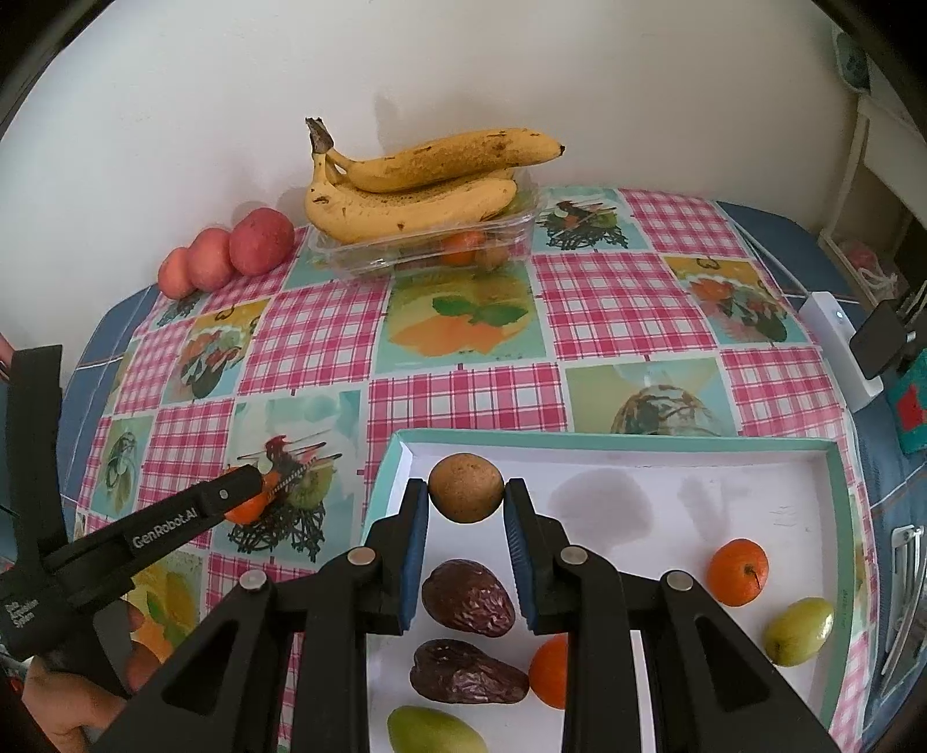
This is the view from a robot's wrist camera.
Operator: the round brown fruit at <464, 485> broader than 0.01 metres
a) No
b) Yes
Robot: b
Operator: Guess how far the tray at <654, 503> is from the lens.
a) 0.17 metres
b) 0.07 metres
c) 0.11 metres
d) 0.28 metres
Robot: a
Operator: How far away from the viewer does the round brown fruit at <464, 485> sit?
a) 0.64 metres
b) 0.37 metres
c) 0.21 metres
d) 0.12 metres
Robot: d
